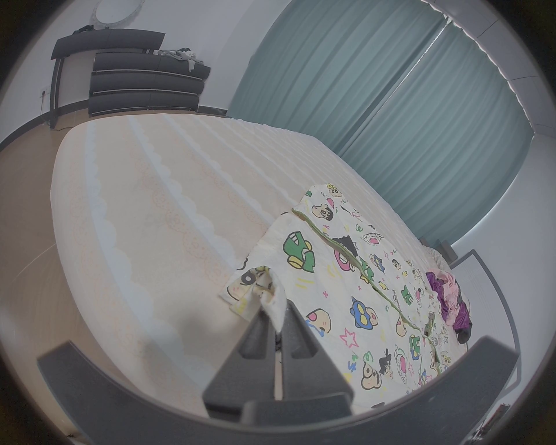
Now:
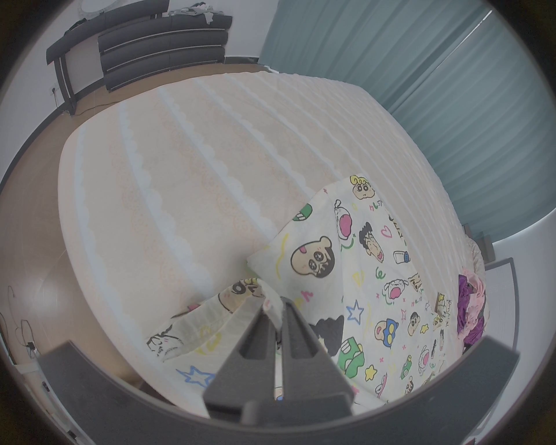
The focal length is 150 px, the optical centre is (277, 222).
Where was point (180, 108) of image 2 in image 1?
[186, 132]
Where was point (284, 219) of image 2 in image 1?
[278, 214]
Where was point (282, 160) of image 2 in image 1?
[269, 179]
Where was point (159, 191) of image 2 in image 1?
[179, 182]
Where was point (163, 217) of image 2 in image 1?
[184, 200]
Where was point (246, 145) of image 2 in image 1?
[242, 165]
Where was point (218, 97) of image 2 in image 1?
[213, 131]
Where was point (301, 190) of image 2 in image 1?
[286, 198]
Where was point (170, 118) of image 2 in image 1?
[179, 136]
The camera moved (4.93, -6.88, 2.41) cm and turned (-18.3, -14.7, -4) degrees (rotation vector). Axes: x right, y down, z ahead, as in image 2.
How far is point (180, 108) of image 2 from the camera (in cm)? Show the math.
Match in image 1: (186, 132)
Lens distortion: too large to triangulate
Estimated depth ≈ 17.0 cm
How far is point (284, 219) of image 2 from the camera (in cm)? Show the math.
Match in image 1: (278, 214)
Lens distortion: small
Corrected for the turn = (278, 214) rotated by (18.3, 14.7, 4) degrees = (322, 163)
Disparity in y = 163 - 219 = -56 px
Pixels from centre = 163 - 222 = -59 px
Depth = (focal length · move down - pixels from centre · move ahead) / disparity = (150 · (-6.88) - (-59) · 2.41) / (-56) = (-1032 - (-142.19)) / (-56) = -889.81 / (-56) = 15.9 cm
